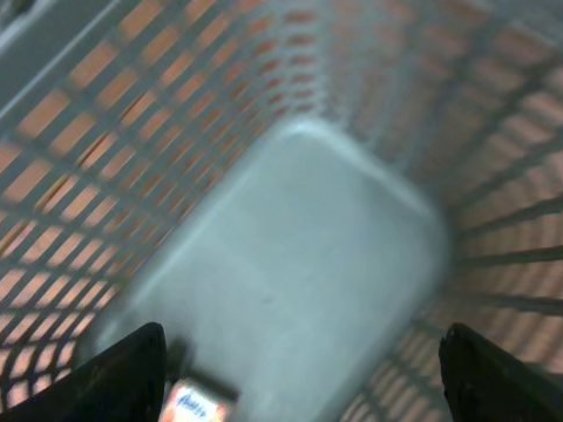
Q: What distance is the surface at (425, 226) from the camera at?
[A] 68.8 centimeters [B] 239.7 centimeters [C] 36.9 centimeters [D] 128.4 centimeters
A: C
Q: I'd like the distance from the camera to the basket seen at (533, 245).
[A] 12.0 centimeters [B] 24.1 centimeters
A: B
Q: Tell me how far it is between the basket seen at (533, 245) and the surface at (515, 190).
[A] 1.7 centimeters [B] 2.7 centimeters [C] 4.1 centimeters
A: C
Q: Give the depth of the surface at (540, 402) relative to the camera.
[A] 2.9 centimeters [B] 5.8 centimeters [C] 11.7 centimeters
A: B
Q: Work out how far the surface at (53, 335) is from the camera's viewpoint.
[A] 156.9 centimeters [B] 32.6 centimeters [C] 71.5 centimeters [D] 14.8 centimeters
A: B
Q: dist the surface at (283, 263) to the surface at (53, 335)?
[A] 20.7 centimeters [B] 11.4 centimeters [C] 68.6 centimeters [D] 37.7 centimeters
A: A
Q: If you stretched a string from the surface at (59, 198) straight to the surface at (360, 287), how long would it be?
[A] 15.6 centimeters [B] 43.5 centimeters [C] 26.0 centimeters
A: C
